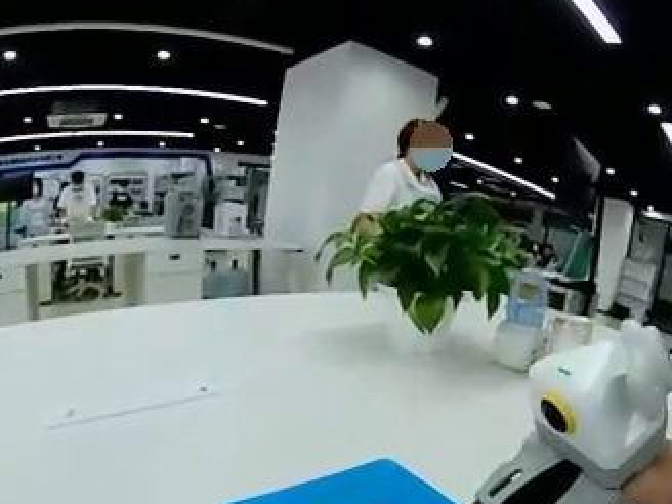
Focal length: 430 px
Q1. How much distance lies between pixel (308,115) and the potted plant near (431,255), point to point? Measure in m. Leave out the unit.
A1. 2.75

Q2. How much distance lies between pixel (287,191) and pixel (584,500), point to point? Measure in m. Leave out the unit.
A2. 3.30

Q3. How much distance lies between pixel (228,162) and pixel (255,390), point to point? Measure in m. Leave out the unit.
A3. 5.47

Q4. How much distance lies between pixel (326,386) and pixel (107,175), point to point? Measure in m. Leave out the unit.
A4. 5.72

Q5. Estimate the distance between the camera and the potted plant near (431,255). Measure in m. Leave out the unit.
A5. 0.74

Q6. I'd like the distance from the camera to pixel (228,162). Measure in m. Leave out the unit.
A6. 5.70

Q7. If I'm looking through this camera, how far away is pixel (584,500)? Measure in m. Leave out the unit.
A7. 0.18

